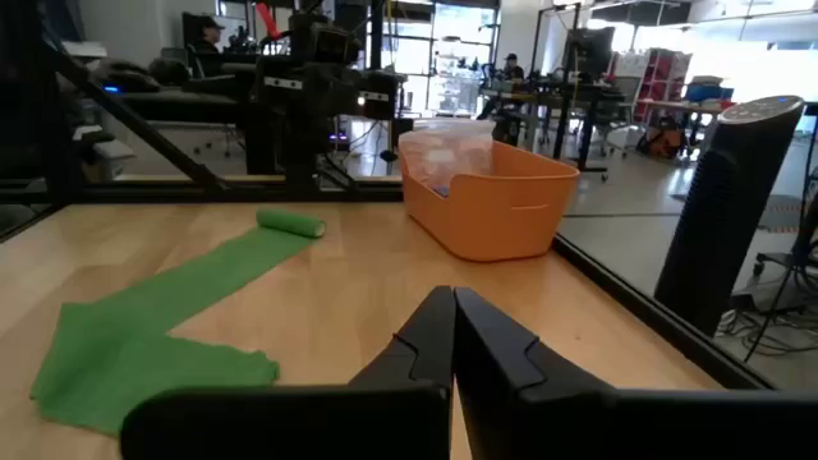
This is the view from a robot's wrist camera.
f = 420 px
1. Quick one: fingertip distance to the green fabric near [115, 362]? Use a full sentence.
The green fabric near [115, 362] is located 34.3 cm from the end effector's fingertips.
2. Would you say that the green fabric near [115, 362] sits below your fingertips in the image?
Yes.
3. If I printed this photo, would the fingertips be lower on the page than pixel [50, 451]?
No.
